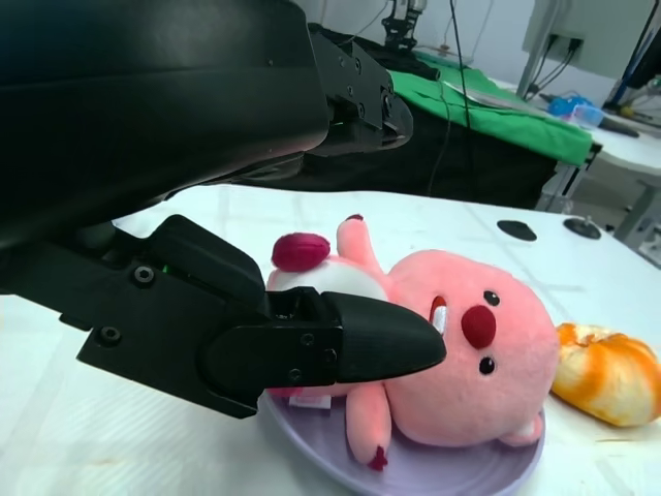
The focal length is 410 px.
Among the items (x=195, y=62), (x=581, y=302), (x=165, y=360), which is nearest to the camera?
(x=195, y=62)

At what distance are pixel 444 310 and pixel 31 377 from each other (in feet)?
0.803

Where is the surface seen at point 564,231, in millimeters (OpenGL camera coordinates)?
(358, 25, -638)

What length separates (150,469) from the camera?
0.700ft

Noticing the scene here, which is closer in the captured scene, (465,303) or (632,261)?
(465,303)

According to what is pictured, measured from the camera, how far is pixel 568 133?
2.810ft

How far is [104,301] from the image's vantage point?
8.2 cm

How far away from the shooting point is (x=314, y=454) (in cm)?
22.1

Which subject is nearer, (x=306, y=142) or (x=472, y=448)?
(x=306, y=142)

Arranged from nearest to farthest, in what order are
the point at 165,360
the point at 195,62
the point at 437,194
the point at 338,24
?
the point at 195,62 → the point at 165,360 → the point at 437,194 → the point at 338,24

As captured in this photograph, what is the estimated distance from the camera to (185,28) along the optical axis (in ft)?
0.206

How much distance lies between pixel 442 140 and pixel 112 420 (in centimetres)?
78.3

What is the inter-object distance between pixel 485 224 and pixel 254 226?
1.120 feet

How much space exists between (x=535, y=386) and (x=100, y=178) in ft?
0.789

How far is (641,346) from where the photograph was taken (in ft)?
1.127

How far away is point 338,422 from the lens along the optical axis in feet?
0.829

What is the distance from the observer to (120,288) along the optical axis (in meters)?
0.083

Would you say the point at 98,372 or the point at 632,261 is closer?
the point at 98,372

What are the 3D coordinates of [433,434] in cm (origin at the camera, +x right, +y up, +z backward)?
(5.5, -10.5, -22.9)

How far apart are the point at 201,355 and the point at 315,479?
173 mm

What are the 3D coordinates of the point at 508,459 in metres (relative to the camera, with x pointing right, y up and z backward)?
(0.109, -0.133, -0.256)

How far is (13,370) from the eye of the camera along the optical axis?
0.794 feet

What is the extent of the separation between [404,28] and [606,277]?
92.5 centimetres
